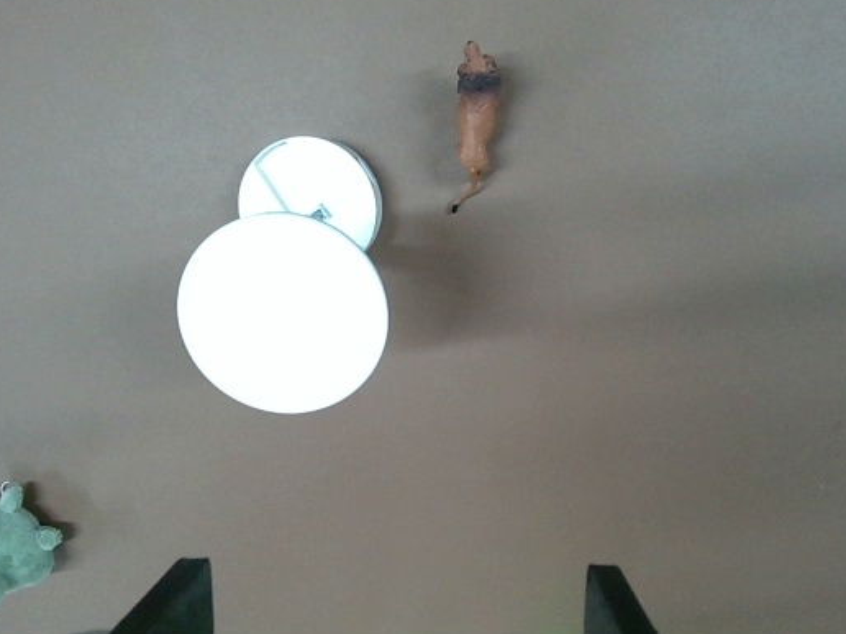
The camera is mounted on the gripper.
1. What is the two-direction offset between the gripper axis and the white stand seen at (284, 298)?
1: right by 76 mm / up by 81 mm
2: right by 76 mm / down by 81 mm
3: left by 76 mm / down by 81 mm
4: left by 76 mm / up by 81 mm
4
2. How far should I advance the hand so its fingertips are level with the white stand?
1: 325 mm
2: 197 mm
2
